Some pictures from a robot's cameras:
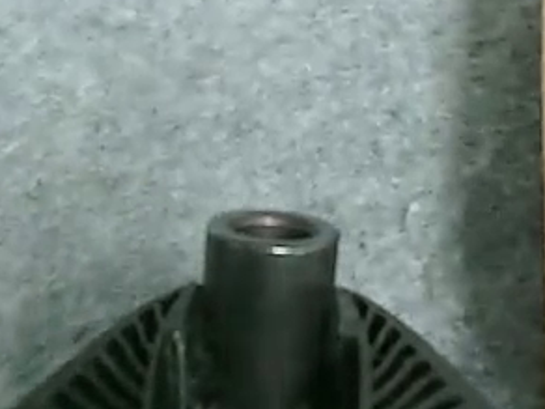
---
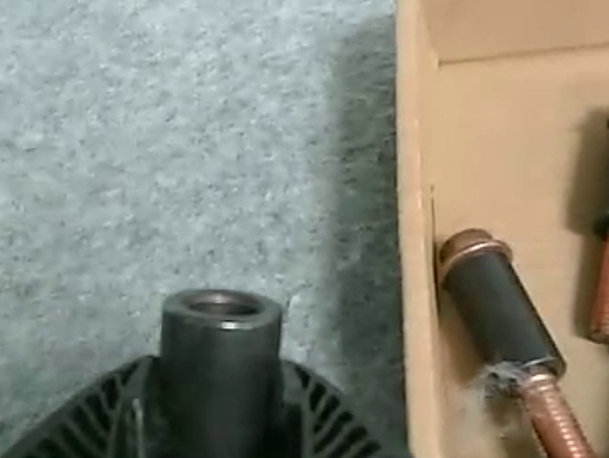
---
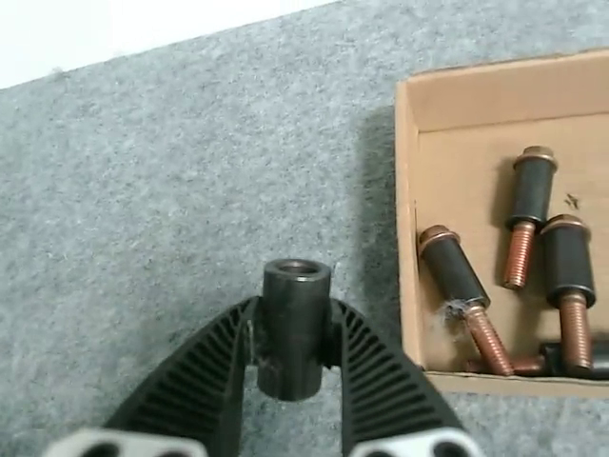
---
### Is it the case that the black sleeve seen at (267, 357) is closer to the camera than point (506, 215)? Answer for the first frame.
yes

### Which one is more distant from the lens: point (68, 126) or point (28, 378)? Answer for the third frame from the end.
point (68, 126)

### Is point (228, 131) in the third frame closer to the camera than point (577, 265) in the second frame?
no

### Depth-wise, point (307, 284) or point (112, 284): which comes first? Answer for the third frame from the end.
point (307, 284)

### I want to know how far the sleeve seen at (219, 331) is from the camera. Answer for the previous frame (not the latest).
~117 mm

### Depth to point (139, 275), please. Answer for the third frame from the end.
~233 mm

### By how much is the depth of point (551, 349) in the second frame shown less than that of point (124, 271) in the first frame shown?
51 mm

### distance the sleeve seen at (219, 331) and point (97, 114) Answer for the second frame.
~185 mm

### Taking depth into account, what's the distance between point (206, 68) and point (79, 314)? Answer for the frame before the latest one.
~104 mm

